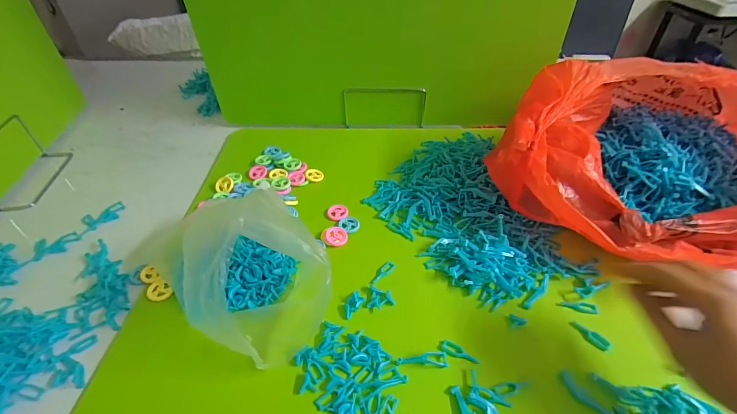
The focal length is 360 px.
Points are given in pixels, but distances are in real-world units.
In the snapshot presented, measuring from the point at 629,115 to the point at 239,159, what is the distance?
60.9 cm

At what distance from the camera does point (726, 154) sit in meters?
0.476

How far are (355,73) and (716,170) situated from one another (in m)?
0.609

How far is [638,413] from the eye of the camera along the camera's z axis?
0.319 metres

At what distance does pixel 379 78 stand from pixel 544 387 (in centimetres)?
64.9

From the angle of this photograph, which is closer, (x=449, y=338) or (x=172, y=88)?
(x=449, y=338)

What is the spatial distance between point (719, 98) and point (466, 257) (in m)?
0.425

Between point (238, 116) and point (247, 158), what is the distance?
0.134 m

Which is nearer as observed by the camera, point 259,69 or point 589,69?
point 589,69

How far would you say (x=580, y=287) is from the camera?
16.54 inches

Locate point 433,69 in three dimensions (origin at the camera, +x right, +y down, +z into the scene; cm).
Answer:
(14.5, -30.6, 79.5)

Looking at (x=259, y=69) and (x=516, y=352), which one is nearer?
(x=516, y=352)

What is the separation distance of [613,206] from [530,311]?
0.161 meters

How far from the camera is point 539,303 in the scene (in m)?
0.403

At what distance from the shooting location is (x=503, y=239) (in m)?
0.433

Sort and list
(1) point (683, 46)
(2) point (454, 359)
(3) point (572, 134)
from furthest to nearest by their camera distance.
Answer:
(1) point (683, 46) > (3) point (572, 134) > (2) point (454, 359)

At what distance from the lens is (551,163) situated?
43.0 cm

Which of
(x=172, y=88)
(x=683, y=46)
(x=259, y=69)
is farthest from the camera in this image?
(x=683, y=46)

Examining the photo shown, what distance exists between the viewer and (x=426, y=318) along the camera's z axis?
39.8 cm

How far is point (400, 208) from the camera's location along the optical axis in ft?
1.675

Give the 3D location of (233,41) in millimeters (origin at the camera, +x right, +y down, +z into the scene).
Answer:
(-227, -278, 600)

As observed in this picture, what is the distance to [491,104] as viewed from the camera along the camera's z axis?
32.10 inches

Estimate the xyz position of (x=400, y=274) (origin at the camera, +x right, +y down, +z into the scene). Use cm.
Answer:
(4.0, 8.3, 43.8)
